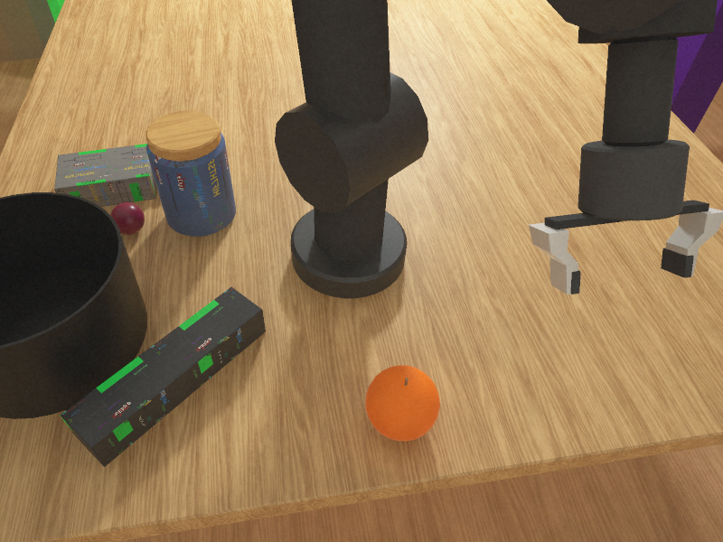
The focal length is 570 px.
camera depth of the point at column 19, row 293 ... 64 centimetres
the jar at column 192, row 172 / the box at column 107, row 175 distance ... 16 centimetres
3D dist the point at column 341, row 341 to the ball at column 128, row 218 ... 30 centimetres
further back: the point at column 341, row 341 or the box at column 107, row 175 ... the box at column 107, row 175
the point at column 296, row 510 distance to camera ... 52 centimetres
